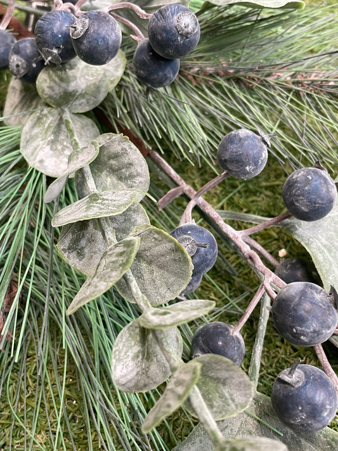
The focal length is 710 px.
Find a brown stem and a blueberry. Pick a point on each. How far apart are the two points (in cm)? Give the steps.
Brown stem: at (222, 225), depth ≈ 22.3 cm
Blueberry: at (309, 193), depth ≈ 20.8 cm
Gap across the image ≈ 2.6 cm
Depth gap = 22.3 - 20.8 = 1.5 cm
Distance = √(gap across the image² + depth gap²) = √(2.6² + 1.5²) = 3.0 cm
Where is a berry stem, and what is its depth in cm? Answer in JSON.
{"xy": [198, 195], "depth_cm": 22.6}
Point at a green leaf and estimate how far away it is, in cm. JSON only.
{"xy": [92, 239], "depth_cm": 18.9}
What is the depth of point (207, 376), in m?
0.159
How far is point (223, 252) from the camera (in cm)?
25.4
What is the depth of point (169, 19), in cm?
20.2
